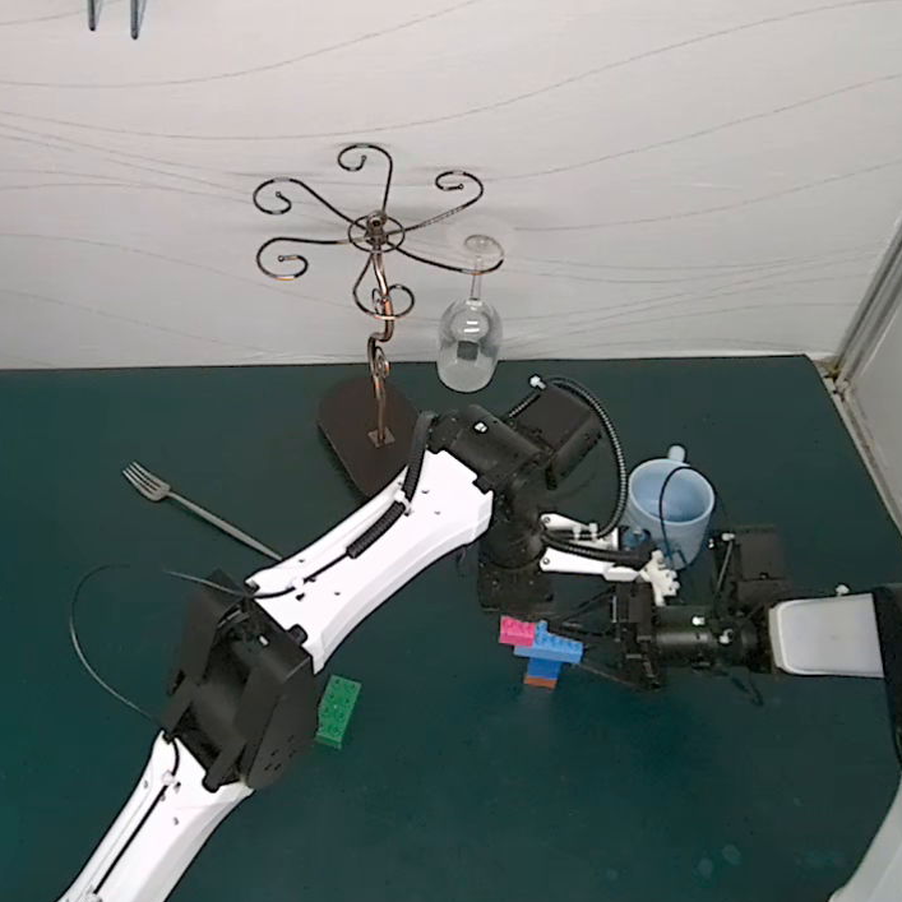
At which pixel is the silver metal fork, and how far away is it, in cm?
(147, 482), 113.3 cm
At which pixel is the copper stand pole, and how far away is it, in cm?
(377, 239), 91.6 cm
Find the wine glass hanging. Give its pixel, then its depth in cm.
(471, 341), 100.3 cm
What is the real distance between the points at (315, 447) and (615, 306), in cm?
41.7
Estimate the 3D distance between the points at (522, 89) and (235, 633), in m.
0.652
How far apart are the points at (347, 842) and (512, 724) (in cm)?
20.3
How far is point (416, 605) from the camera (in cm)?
64.4
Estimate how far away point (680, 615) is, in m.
0.869
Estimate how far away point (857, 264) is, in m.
1.163
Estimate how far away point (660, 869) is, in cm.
84.5
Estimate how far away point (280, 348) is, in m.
1.266
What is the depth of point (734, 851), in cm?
85.0
